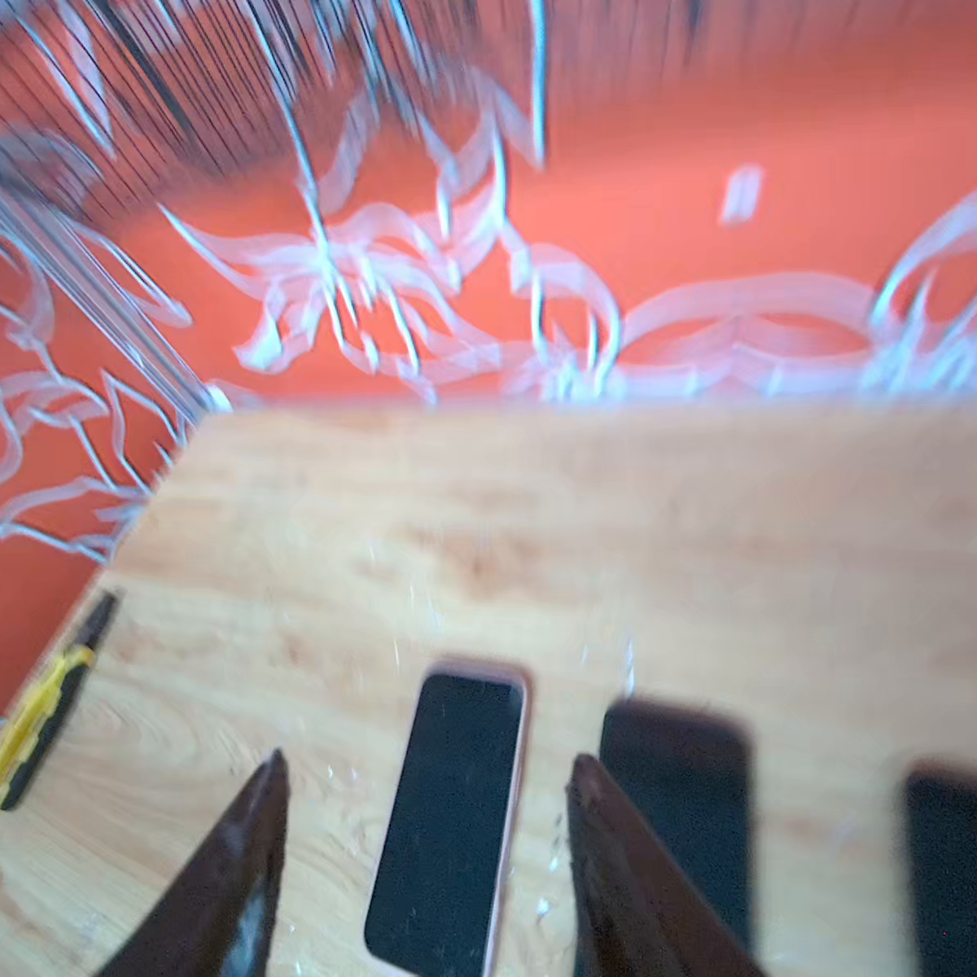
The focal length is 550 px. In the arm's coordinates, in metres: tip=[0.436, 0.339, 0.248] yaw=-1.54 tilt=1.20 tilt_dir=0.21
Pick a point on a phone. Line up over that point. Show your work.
Phone: pixel (448, 832)
Spot straight below the gripper: (637, 898)
Gap right in the picture: about -0.097 m
Gap up in the picture: about 0.032 m
Picture right, in the arm's axes = (cos(yaw), sin(yaw)) = (cos(-1.54), sin(-1.54)) = (0.031, -1.000)
Picture up, in the arm's axes = (-sin(yaw), cos(yaw)) = (1.000, 0.031)
Move = gap right * picture right + gap up * picture up = -0.097 * (0.031, -1.000) + 0.032 * (1.000, 0.031) = (0.029, 0.098) m
Target = tip + move = (0.436, 0.339) + (0.029, 0.098) = (0.465, 0.437) m
Distance to move = sqrt(0.029^2 + 0.098^2) = 0.102 m
Lined up already (within 0.02 m)? 0.102 >= 0.02, so no
